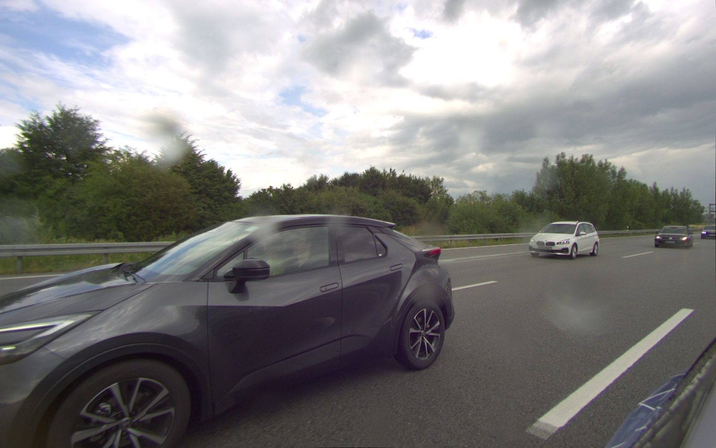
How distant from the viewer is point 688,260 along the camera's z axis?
49.4ft

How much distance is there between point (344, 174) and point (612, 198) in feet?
148

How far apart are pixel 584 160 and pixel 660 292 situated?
4505 centimetres

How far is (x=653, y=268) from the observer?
470 inches

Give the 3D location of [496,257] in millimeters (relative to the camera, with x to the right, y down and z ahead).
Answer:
(5944, 1514, 15317)

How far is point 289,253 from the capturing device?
14.8ft

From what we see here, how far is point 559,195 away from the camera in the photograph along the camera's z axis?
49.3 meters

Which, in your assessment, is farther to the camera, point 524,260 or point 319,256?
point 524,260

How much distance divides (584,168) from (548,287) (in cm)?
4552

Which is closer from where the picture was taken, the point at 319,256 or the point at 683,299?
the point at 319,256

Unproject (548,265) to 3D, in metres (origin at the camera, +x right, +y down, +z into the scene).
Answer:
(6.72, 1.51, 12.77)

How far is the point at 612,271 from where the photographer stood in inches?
446

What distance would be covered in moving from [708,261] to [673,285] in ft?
27.8

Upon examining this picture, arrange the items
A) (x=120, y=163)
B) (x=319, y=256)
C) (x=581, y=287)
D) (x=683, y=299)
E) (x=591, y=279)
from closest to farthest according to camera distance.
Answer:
(x=319, y=256) → (x=683, y=299) → (x=581, y=287) → (x=591, y=279) → (x=120, y=163)

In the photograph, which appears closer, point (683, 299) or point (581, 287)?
point (683, 299)

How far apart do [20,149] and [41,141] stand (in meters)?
1.57

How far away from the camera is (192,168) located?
94.7 ft

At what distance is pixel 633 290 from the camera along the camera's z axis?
321 inches

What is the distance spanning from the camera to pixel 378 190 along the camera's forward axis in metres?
64.4

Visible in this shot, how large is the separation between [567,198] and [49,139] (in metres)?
50.2

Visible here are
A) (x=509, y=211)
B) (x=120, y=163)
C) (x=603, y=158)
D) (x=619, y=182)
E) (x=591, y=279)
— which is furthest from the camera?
(x=619, y=182)

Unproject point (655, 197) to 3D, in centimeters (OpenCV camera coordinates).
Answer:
(5321, -373, 6518)

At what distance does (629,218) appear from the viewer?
51869 millimetres
